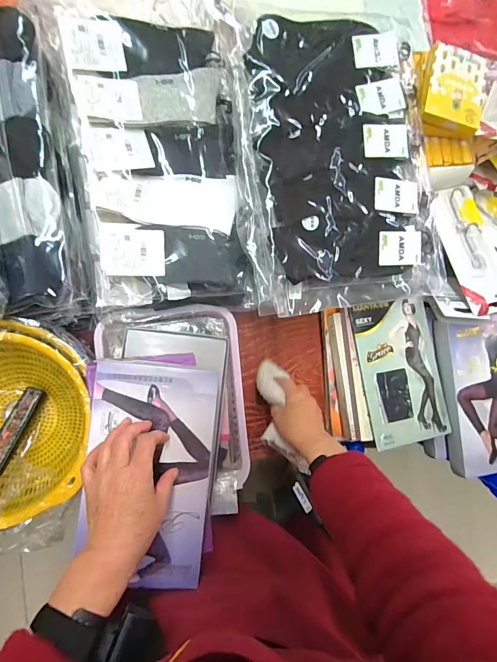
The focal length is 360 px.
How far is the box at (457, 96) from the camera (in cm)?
58.2
